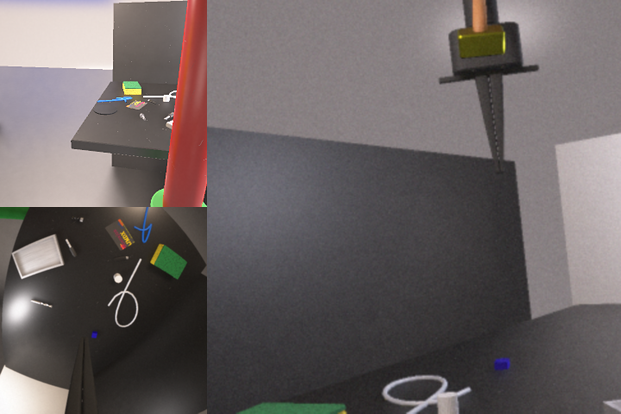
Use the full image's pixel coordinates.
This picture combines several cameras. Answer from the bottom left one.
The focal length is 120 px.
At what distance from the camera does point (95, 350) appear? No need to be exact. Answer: About 61 centimeters.
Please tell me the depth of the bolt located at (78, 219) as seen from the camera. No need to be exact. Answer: About 27 centimeters.
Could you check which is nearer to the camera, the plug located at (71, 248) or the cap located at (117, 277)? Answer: The plug.
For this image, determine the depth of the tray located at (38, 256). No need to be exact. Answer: About 33 centimeters.
